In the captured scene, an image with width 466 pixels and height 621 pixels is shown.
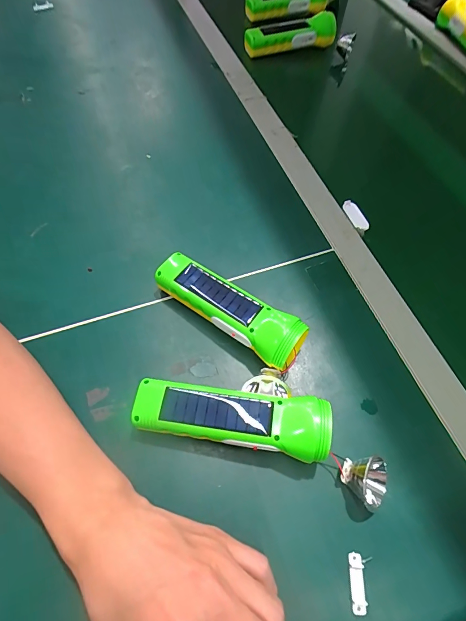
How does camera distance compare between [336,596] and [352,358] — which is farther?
[352,358]

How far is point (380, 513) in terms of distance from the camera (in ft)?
0.942

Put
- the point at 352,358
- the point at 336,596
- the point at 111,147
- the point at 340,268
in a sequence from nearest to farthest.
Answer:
1. the point at 336,596
2. the point at 352,358
3. the point at 340,268
4. the point at 111,147

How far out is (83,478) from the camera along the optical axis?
0.254 meters

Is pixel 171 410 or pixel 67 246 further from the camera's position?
pixel 67 246

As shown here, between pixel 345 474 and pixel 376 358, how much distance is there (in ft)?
0.393

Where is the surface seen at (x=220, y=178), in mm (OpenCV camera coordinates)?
(-16, -175, 457)

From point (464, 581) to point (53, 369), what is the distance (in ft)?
1.261

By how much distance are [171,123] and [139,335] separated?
365 mm

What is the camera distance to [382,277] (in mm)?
392

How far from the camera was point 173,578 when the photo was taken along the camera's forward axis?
0.680ft

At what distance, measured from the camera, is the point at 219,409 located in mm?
287

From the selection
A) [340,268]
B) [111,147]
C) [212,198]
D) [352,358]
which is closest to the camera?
[352,358]

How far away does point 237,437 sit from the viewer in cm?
27.8

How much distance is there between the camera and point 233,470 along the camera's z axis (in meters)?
0.300

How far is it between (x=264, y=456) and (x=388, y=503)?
0.110 meters

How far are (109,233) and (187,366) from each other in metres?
0.198

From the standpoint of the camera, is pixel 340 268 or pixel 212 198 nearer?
pixel 340 268

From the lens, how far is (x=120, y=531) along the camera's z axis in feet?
0.771

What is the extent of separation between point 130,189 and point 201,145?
0.124m

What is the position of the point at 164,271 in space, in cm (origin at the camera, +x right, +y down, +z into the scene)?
(-7.0, -4.0, 35.7)

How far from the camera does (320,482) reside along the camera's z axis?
0.968 ft

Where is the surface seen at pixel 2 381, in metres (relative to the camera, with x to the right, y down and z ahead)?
(-0.183, 0.056, 0.274)
